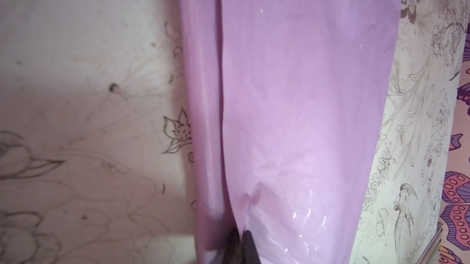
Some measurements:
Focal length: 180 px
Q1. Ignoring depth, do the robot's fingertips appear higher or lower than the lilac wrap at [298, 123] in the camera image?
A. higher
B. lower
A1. B

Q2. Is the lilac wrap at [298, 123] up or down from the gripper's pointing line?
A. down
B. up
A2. B

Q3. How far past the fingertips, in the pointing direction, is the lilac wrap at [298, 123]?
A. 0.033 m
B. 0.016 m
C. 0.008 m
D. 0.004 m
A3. A

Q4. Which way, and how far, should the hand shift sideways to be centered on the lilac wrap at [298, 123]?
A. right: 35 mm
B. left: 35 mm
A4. A

